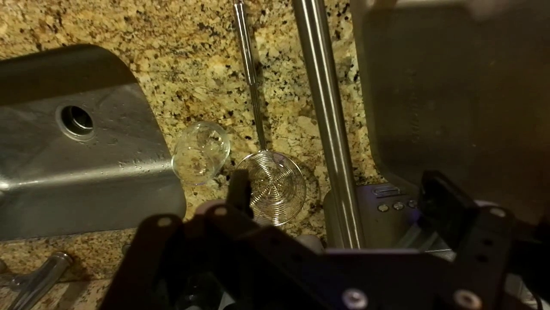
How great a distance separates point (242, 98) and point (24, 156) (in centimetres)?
85.2

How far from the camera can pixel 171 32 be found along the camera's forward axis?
1.639 feet

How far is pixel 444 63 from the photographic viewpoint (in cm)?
41.4

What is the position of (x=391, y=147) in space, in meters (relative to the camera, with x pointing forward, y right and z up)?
(0.534, 0.194, 0.014)

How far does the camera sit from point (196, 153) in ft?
1.966

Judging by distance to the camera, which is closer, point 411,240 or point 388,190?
point 411,240

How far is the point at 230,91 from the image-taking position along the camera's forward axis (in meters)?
0.539

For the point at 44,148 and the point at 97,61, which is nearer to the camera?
the point at 97,61

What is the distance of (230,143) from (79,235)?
468 millimetres

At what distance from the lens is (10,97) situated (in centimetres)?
88.0

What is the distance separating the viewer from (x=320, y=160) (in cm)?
58.8

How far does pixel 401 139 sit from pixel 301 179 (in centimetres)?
19.7

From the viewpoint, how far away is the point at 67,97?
2.844 ft

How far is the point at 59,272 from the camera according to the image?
776mm

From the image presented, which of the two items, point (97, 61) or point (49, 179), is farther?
point (49, 179)

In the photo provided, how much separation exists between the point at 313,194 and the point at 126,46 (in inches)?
16.73

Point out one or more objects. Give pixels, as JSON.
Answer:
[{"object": "bar", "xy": [328, 107]}]

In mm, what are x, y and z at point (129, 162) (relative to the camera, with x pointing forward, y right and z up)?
(942, -439, -19)
